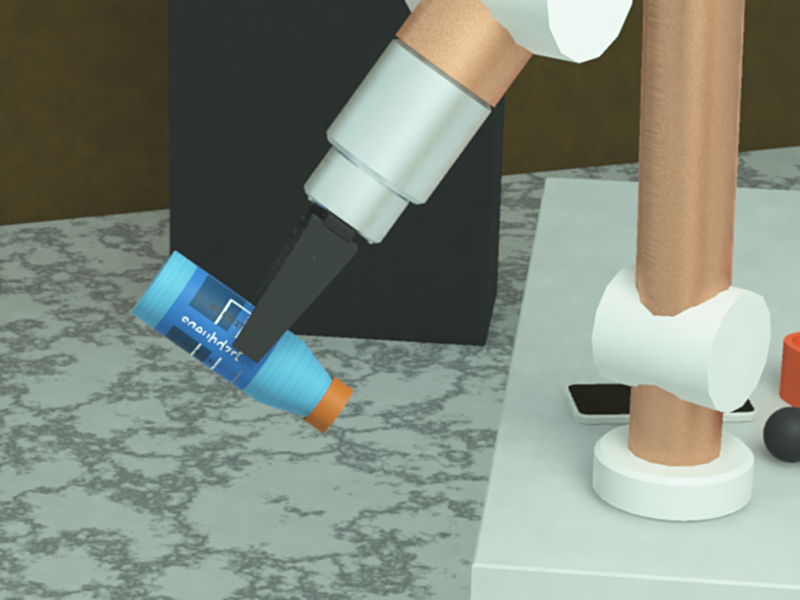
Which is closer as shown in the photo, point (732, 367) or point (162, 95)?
point (732, 367)

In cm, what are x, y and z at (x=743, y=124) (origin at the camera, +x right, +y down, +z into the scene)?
(78.3, -40.0, 576.1)

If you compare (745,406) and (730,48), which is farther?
(745,406)

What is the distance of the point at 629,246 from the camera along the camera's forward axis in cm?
240.7

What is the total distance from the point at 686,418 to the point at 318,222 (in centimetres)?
52.9

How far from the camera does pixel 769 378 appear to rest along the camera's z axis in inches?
82.18

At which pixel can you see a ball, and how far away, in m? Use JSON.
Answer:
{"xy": [783, 434], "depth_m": 1.898}

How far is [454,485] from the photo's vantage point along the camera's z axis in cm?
396.2

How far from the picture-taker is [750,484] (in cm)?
183.9

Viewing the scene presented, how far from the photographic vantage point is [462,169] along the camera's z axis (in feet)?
14.568

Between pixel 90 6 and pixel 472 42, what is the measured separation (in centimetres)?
379.0

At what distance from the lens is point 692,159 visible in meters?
1.737

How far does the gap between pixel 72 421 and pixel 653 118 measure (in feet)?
8.382

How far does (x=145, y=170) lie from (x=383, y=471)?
1.423 metres

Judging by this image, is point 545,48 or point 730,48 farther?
point 730,48

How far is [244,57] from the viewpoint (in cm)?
441.6

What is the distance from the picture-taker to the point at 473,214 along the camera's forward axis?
4.466 m

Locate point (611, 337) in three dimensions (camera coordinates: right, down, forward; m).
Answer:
(0.151, 0.027, 1.806)
